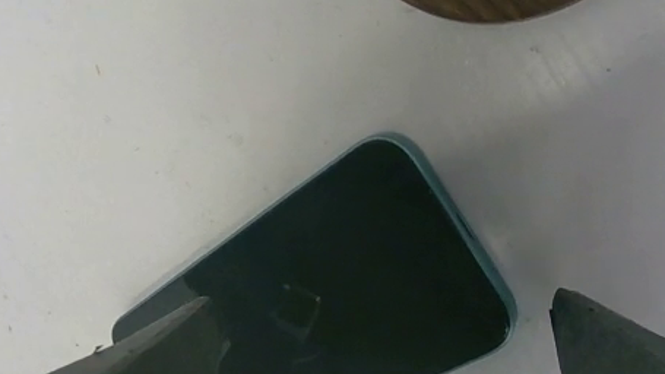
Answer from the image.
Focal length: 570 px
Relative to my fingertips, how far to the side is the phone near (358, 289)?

left: 0.009 metres

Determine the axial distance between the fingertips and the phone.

approx. 0.017 metres

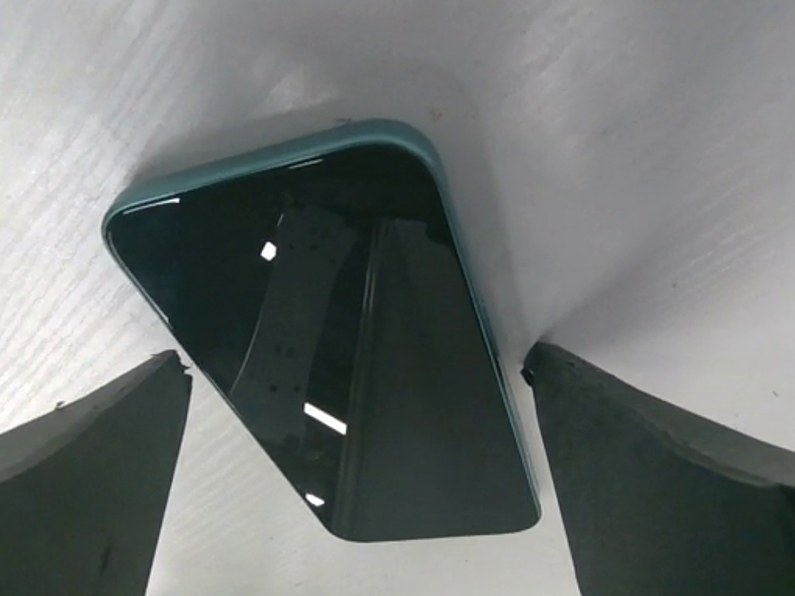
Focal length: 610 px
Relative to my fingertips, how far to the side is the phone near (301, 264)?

left: 0.011 metres

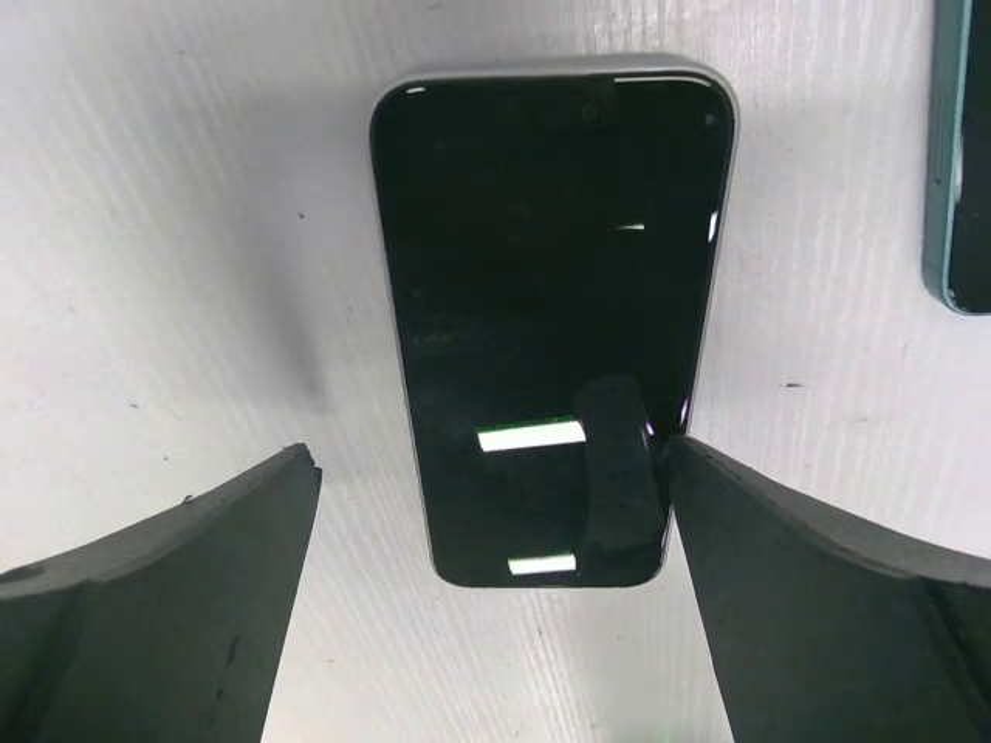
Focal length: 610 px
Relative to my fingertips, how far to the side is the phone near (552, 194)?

right: 0.013 metres

